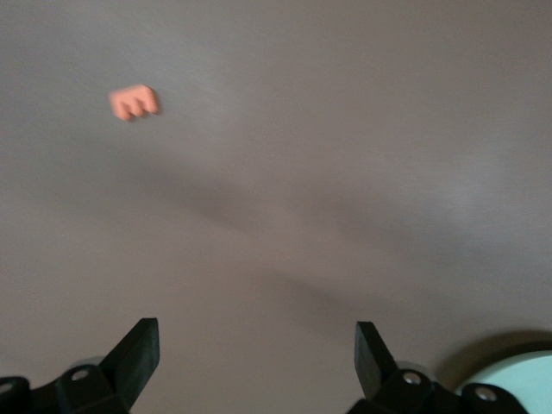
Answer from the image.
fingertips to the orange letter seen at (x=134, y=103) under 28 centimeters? yes
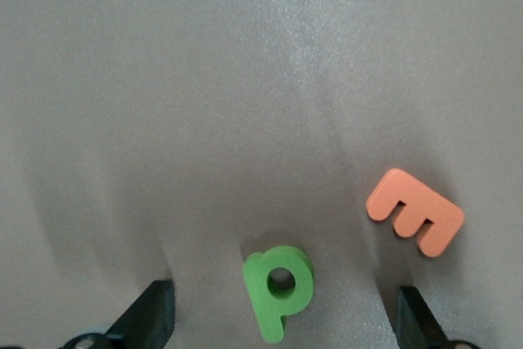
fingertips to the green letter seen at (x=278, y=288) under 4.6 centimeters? yes
